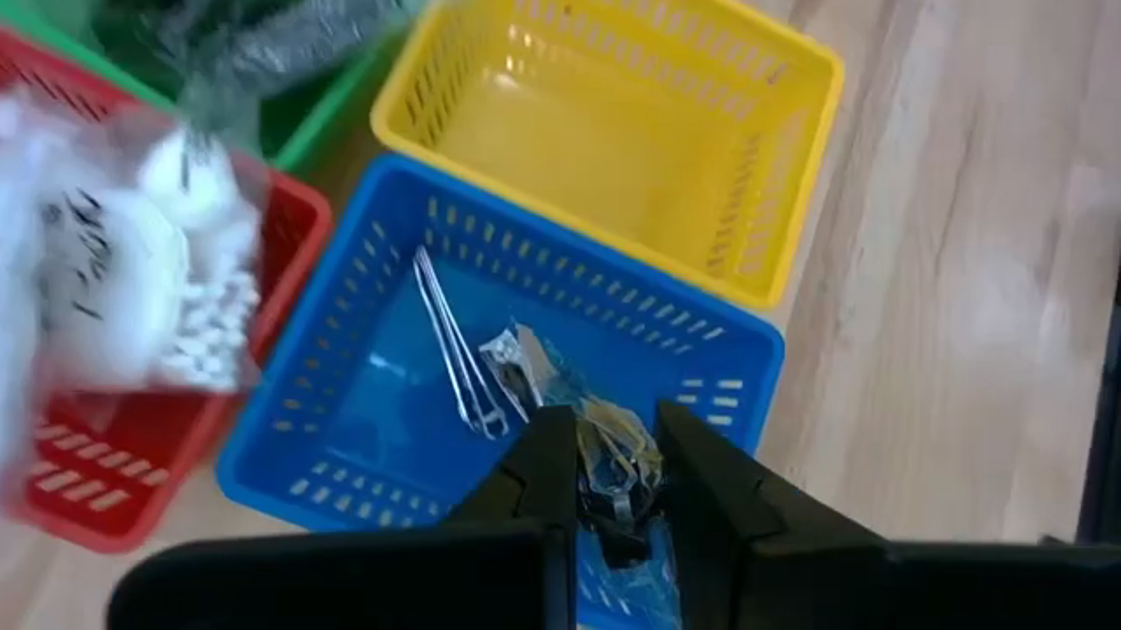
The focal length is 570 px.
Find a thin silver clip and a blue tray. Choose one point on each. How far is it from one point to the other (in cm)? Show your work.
Thin silver clip: pixel (487, 422), depth ~ 22.5 cm
Blue tray: pixel (352, 455), depth ~ 21.3 cm
Difference across the image ~ 5.0 cm
Depth difference = 22.5 - 21.3 = 1.2 cm
Straight-line distance = sqrt(difference across the image**2 + depth difference**2) = sqrt(5.0**2 + 1.2**2) = 5.1 cm
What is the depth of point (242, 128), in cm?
15.9
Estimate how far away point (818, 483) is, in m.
0.256
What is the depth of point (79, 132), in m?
0.153
